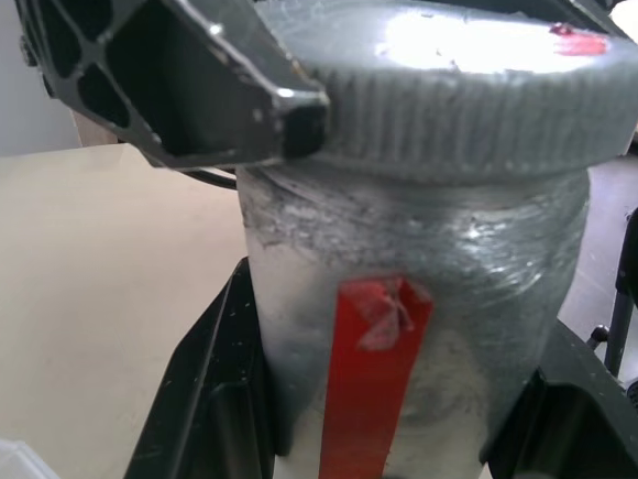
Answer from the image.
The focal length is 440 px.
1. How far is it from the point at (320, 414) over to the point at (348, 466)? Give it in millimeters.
11 mm
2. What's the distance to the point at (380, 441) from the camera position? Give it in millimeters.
61 mm
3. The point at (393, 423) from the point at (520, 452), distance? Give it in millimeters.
22 mm
